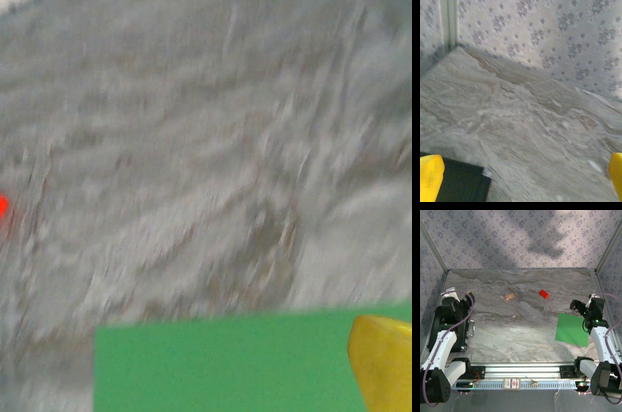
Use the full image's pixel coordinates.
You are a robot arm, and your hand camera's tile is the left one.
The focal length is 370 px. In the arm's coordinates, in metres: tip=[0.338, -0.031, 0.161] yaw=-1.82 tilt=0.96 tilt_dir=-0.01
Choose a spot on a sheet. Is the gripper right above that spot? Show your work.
Sheet: at (240, 367)
Where the gripper would land: (250, 362)
Offset right in the image ~ -0.006 m
Offset up in the image ~ -0.002 m
Image right, in the arm's axes = (cos(yaw), sin(yaw)) = (cos(-1.82), sin(-1.82)) = (-0.247, -0.969)
Image up, in the arm's axes = (-sin(yaw), cos(yaw)) = (0.969, -0.247)
Move = offset right * image right + offset up * image up = -0.006 * (-0.247, -0.969) + (-0.002) * (0.969, -0.247) = (0.000, 0.006) m
New position = tip + move = (0.338, -0.031) + (0.000, 0.006) = (0.338, -0.025) m
Distance to move = sqrt(0.000**2 + 0.006**2) = 0.006 m
Lined up (within 0.02 m)? 0.006 < 0.02, so yes
